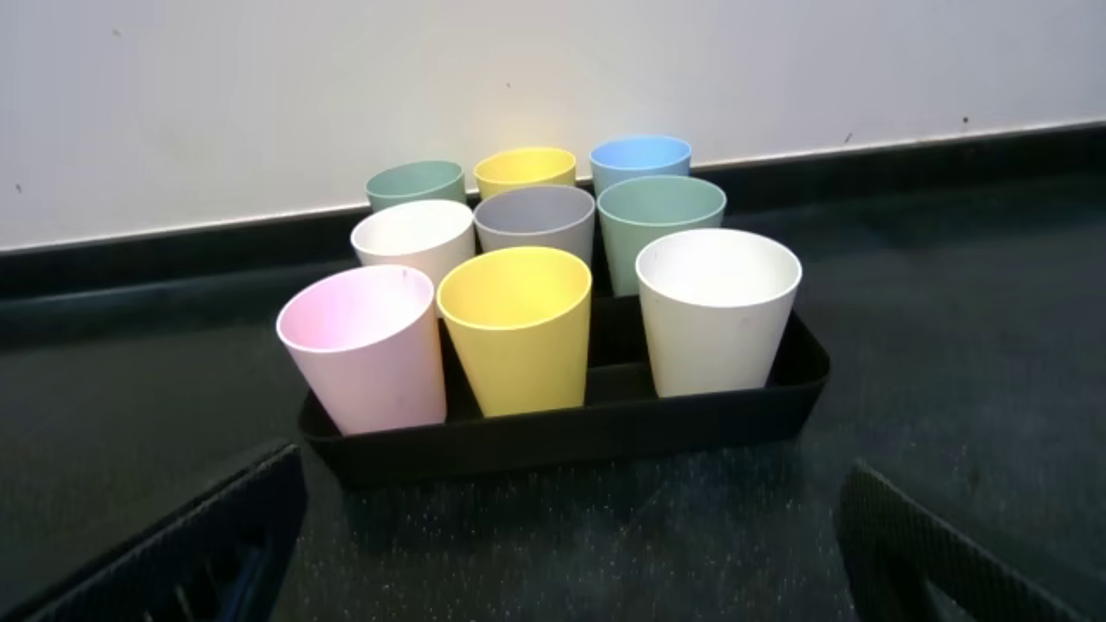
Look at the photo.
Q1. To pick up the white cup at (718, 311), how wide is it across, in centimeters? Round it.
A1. About 7 cm.

